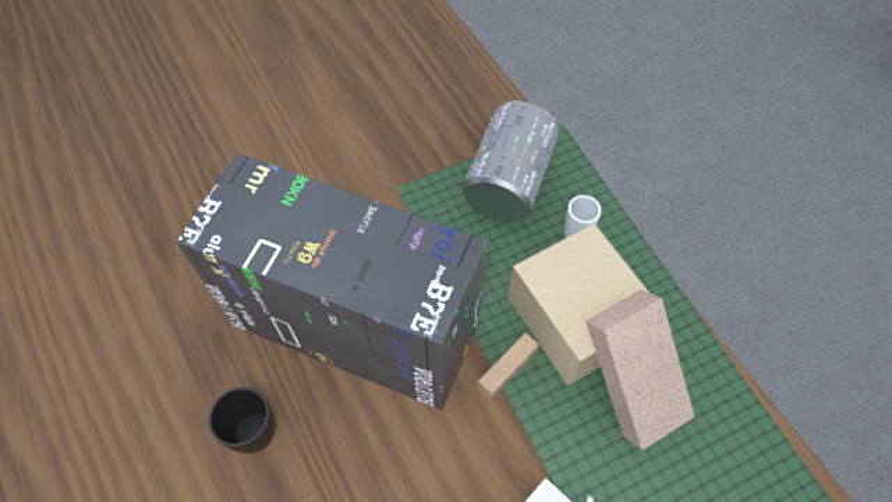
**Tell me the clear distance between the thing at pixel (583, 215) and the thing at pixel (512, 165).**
34 millimetres.

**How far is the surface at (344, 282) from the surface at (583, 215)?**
312 millimetres.

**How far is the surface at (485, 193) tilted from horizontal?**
90 degrees.

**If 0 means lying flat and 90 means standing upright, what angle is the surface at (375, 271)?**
0 degrees.

